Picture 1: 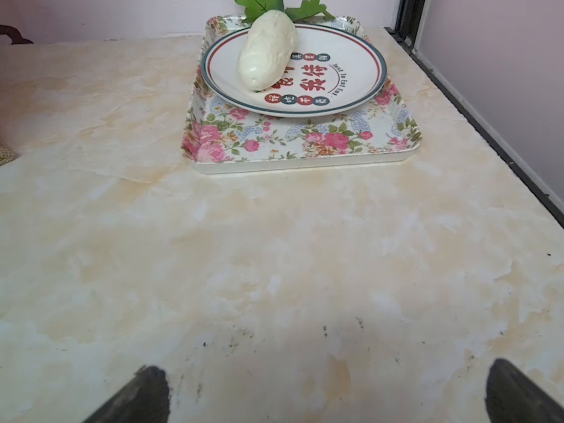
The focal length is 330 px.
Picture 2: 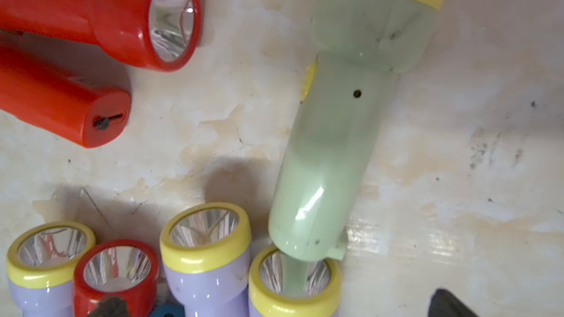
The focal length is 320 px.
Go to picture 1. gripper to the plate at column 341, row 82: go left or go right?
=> right
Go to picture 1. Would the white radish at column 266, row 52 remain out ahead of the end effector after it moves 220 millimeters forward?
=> yes
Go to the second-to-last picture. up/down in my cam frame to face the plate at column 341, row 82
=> up
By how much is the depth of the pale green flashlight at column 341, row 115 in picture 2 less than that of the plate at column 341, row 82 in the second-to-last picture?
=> 254 millimeters
